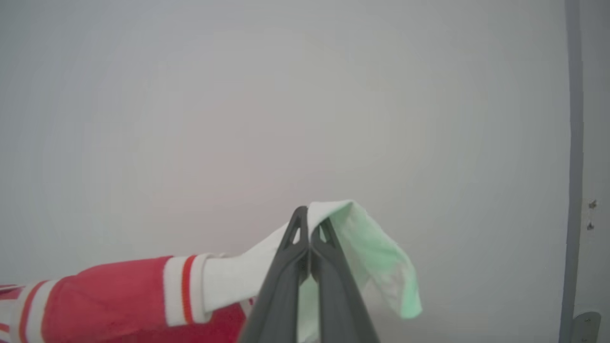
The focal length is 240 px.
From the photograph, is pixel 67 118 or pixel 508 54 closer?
pixel 508 54

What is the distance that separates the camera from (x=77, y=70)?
0.369m

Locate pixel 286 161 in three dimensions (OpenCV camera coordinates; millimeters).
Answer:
(-24, -13, 332)

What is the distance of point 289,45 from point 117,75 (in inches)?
10.82

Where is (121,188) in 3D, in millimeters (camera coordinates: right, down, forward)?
(-297, 29, 382)

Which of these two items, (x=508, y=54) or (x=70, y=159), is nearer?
(x=508, y=54)

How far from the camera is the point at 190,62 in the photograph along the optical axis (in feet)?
1.153

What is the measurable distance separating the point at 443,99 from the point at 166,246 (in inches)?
18.58

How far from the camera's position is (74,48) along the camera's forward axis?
36.1 cm

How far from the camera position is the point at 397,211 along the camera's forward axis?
31.9 cm

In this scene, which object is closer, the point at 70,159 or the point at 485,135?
the point at 485,135

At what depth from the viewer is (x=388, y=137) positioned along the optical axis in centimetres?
33.0

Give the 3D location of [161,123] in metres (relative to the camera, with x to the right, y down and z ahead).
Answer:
(-0.224, -0.075, 0.371)

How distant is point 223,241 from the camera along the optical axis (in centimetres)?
36.8

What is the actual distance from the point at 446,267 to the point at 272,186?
10.83 inches

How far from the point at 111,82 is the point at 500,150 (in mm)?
567

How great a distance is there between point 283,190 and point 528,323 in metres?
0.431

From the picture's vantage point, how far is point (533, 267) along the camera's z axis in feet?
1.048

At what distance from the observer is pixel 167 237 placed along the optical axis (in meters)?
0.381

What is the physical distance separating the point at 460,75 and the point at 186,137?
0.402 metres

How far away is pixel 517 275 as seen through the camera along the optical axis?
0.326 metres
